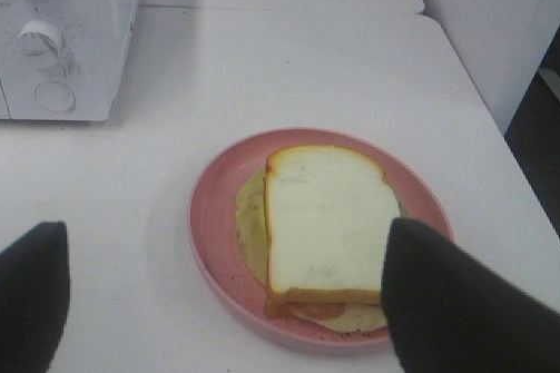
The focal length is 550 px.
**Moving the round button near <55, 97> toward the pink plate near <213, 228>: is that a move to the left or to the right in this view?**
Right

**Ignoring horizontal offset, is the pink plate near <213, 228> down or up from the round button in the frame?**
Down

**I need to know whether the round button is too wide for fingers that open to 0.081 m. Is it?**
No

